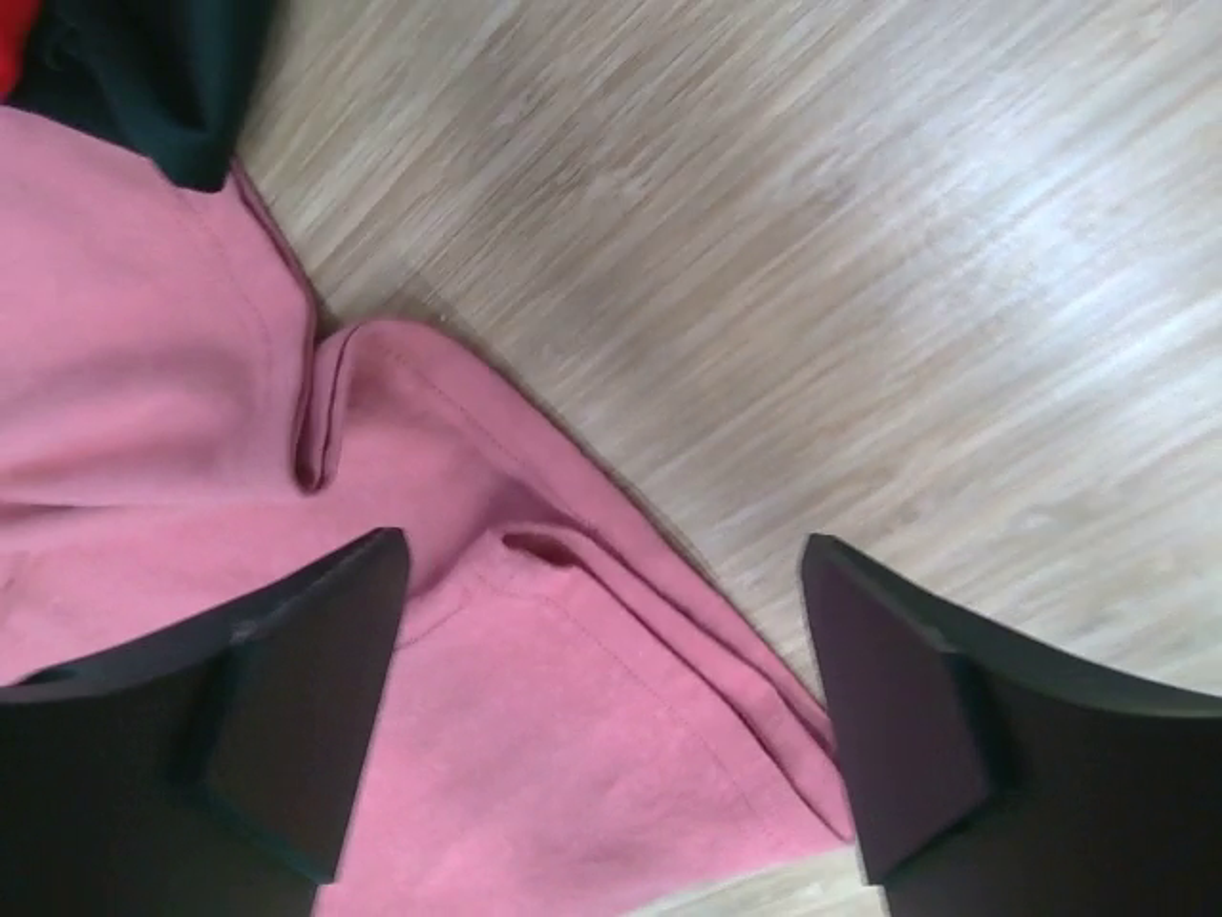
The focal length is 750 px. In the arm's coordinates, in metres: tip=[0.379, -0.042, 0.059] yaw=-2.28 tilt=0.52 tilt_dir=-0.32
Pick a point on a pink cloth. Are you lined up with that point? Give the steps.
Pink cloth: at (596, 746)
Spot straight below the gripper: (641, 462)
Error right in the image ≈ -0.012 m
Error up in the image ≈ -0.098 m
Image right, in the arm's axes = (cos(yaw), sin(yaw)) = (cos(-2.28), sin(-2.28)) = (-0.651, -0.759)
Image up, in the arm's axes = (-sin(yaw), cos(yaw)) = (0.759, -0.651)
Move = error right · image right + error up · image up = -0.012 · (-0.651, -0.759) + (-0.098) · (0.759, -0.651) = (-0.067, 0.073) m
Goal = tip + move = (0.379, -0.042) + (-0.067, 0.073) = (0.312, 0.031) m
Length of the move = √((-0.067)² + 0.073²) = 0.099 m
Lined up (within 0.02 m)? 0.099 ≥ 0.02, so no
